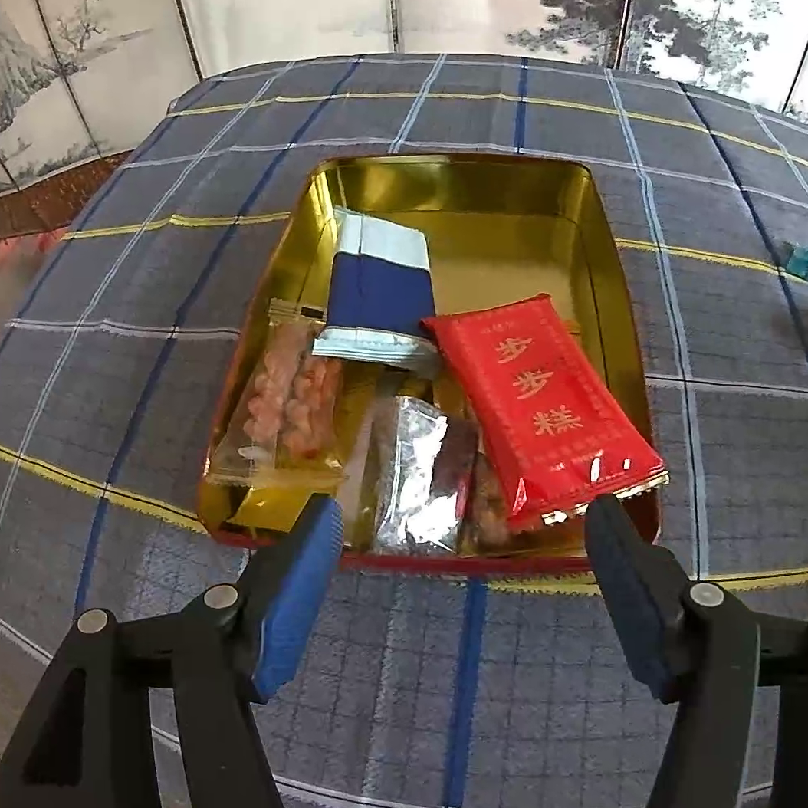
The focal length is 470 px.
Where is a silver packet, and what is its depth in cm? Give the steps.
Pixel: (426, 449)
Edge pixels: (416, 554), (428, 403)
Size in pixels = √((428 - 416)² + (554 - 403)²) = 151 px
True size ≈ 5.5 cm
Depth = focal length × true size / size in pixels = 470 × 5.5 / 151 = 17.1 cm
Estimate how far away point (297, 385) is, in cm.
19.5
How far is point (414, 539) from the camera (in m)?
0.161
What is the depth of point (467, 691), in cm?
16.4
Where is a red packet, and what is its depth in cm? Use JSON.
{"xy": [563, 442], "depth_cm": 16.1}
